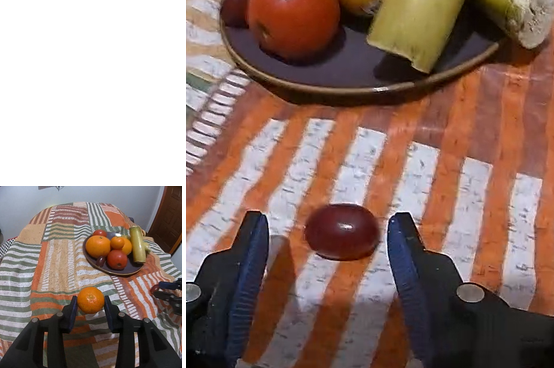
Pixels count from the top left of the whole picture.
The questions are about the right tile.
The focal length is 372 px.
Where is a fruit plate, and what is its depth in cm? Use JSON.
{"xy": [354, 76], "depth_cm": 18.0}
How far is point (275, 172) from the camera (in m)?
0.160
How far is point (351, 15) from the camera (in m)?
0.214
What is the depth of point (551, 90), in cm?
15.2
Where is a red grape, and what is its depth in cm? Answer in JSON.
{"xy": [342, 231], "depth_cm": 12.7}
